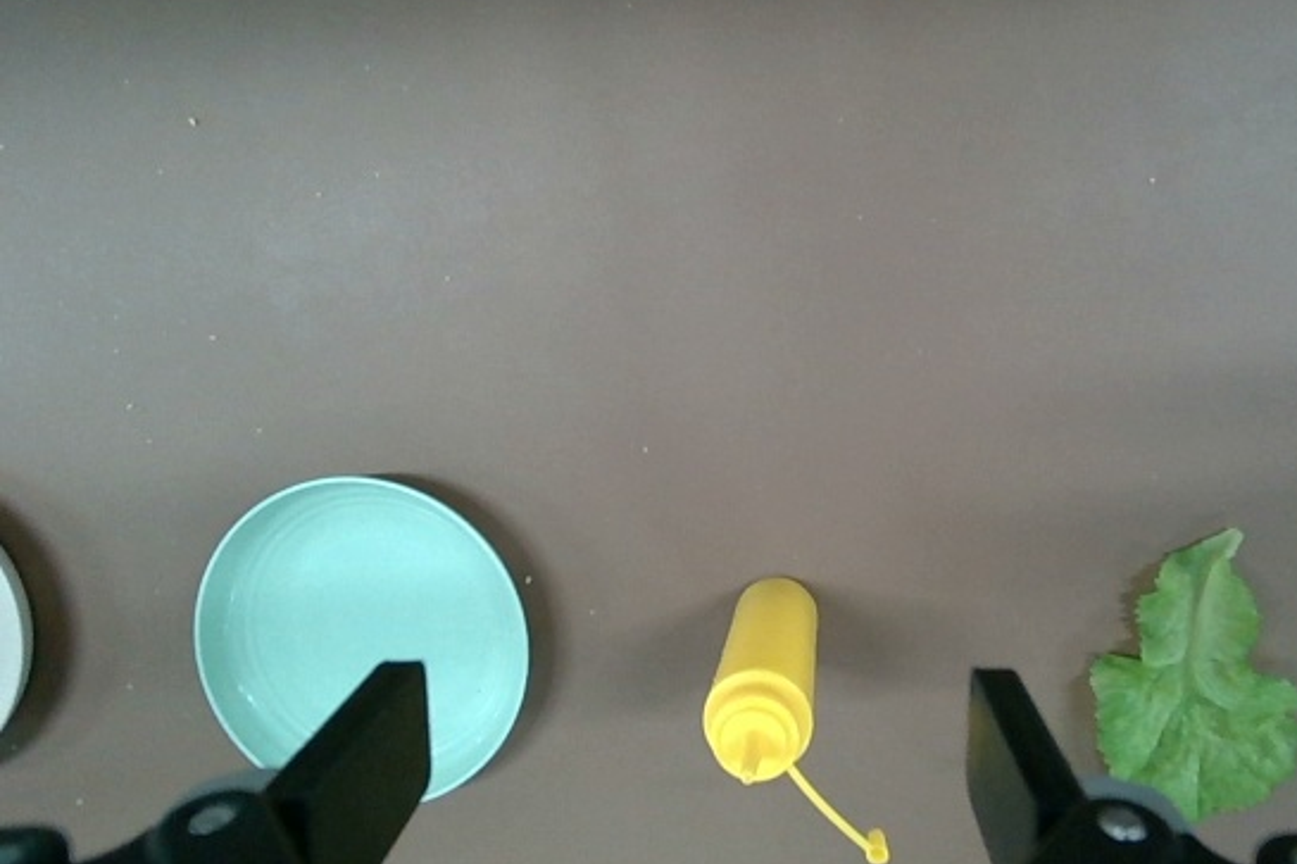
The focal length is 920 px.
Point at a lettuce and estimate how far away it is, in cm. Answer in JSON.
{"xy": [1198, 684], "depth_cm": 50.6}
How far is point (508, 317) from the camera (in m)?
0.528
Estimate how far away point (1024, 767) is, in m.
0.117
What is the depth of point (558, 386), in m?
0.530
